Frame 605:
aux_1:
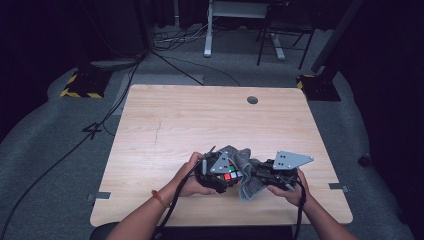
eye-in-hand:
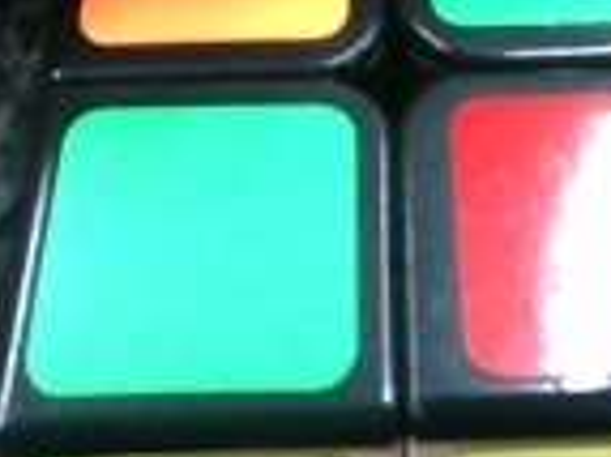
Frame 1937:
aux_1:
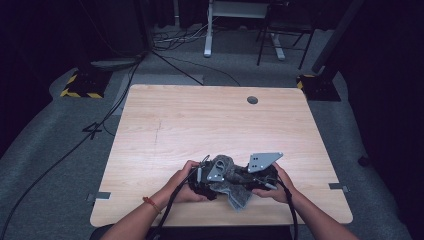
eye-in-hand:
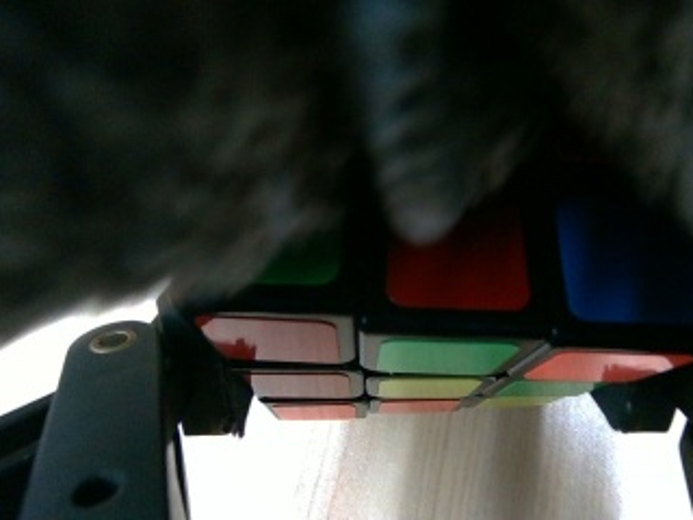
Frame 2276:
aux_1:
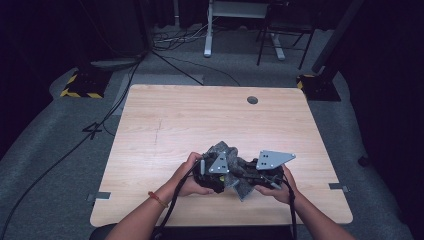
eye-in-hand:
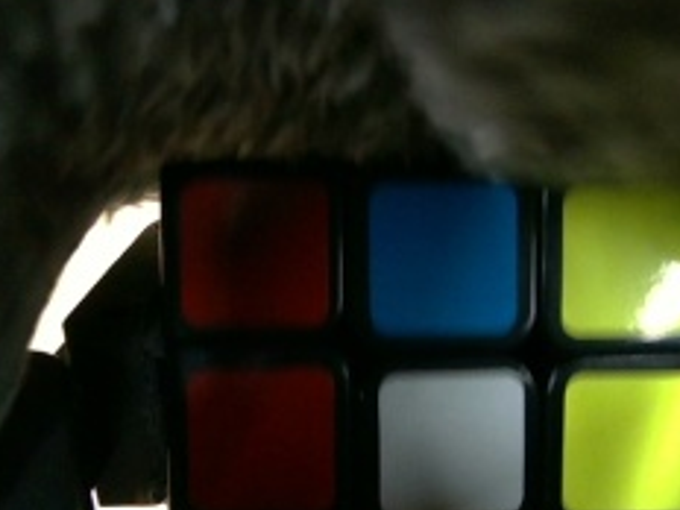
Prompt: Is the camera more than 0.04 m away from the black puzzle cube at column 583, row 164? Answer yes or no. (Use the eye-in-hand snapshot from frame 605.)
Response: yes

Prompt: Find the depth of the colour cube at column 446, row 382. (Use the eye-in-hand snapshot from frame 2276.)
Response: 0.069 m

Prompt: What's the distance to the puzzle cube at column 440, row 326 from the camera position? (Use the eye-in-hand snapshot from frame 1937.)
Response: 0.061 m

